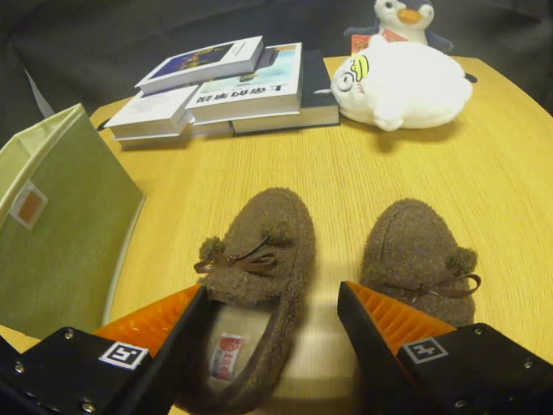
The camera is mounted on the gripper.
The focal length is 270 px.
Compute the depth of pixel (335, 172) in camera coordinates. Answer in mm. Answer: Maybe 298 mm.
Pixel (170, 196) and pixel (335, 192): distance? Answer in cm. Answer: Around 21.4 cm.
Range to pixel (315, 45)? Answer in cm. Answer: The depth is 57.6 cm.
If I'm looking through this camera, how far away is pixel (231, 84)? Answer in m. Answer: That's 0.358 m.
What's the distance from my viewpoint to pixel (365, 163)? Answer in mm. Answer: Looks like 296 mm.
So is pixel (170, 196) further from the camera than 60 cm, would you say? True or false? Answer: false
